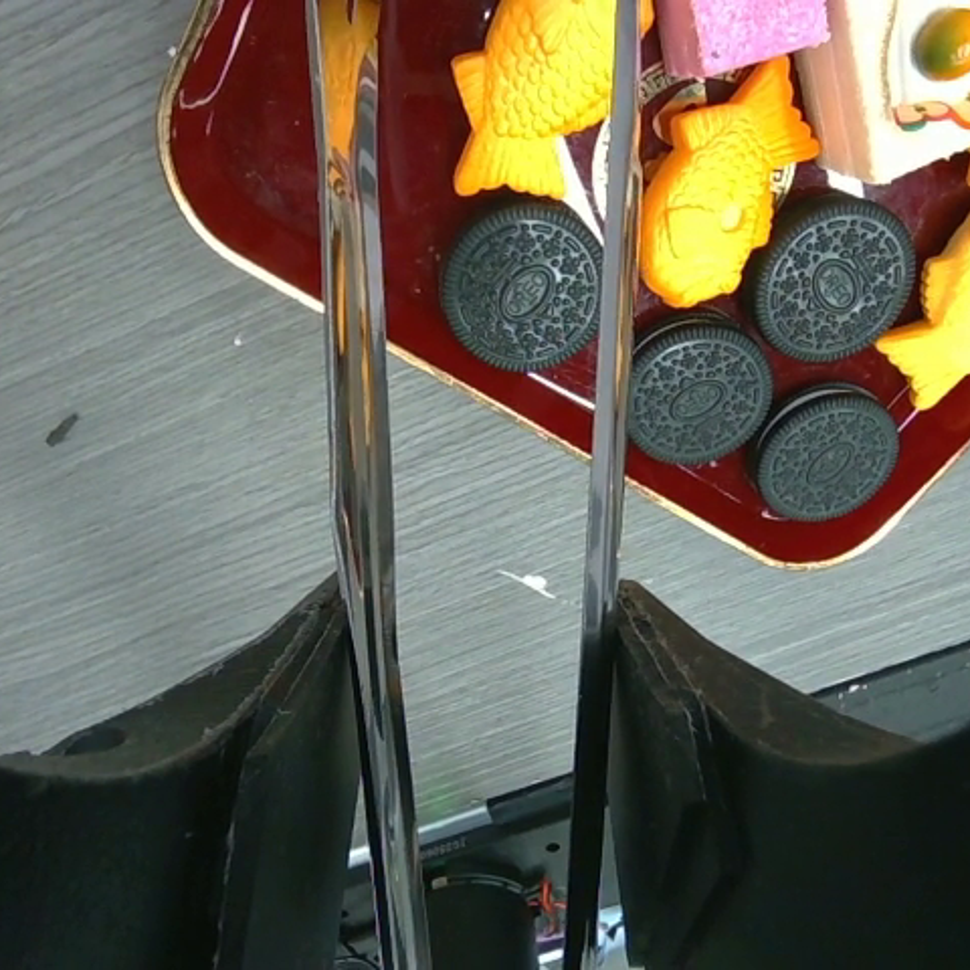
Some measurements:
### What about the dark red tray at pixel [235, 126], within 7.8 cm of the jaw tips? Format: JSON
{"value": false}

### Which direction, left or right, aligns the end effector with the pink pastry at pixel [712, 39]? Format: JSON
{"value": "right"}

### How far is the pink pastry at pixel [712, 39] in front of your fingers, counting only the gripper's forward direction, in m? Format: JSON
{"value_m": 0.10}

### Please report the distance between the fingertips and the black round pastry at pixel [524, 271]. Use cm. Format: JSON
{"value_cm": 10}

